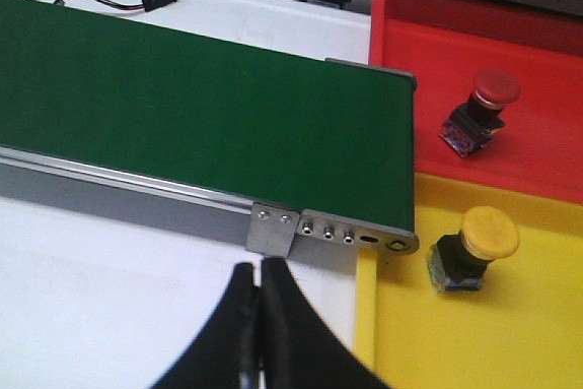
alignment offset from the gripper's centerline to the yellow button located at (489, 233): 14.8 cm right, then 8.8 cm down
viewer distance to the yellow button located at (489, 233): 32.9 cm
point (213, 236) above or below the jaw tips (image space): above
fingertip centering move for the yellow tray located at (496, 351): 16.6 cm right, then 18.0 cm down
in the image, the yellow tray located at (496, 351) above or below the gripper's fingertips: below
